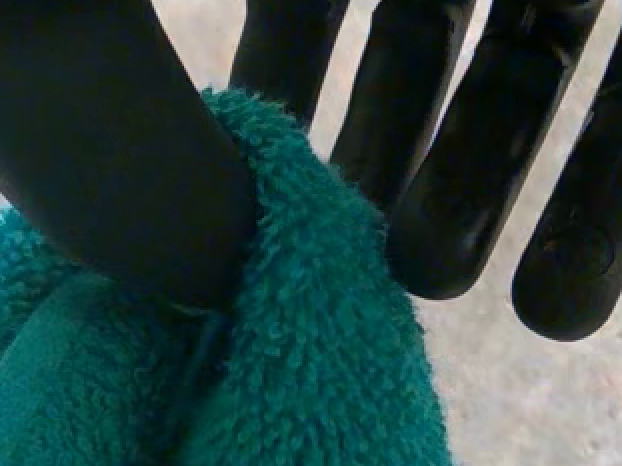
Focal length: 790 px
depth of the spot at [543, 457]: 0.637m.
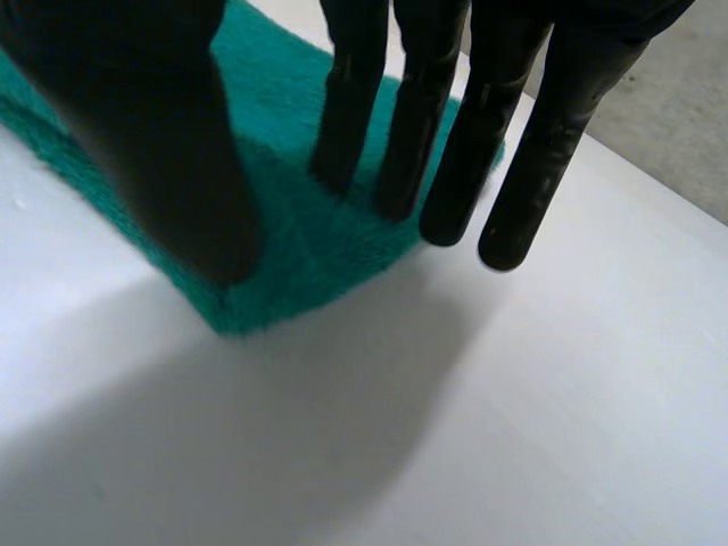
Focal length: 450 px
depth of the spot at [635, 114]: 0.550m.
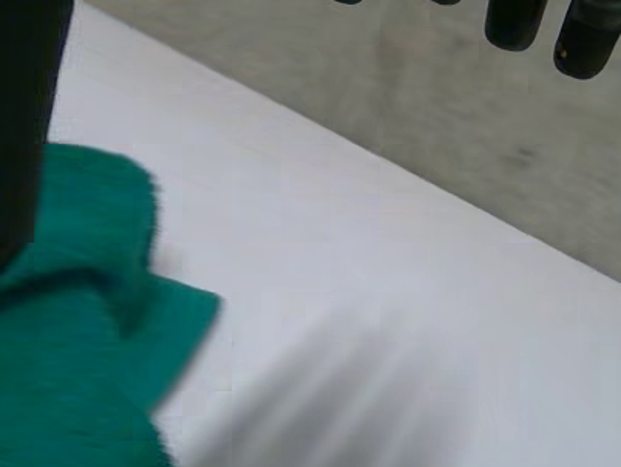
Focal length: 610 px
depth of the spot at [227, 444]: 0.316m.
